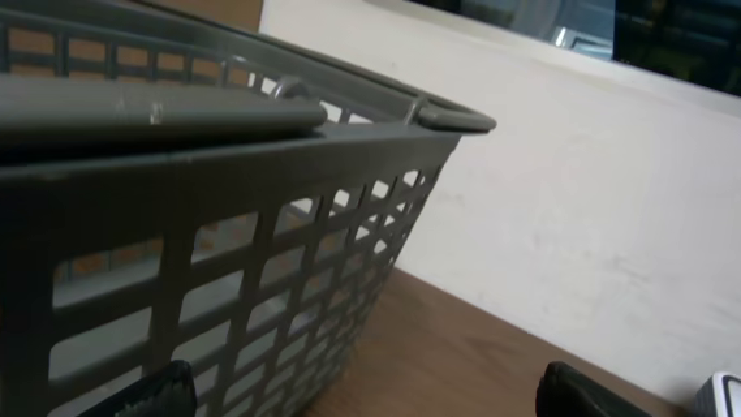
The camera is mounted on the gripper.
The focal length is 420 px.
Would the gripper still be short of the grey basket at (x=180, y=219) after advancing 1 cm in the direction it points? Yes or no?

Yes.

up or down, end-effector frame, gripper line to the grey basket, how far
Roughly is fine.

3 cm up.

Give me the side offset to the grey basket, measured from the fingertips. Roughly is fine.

4 cm left.

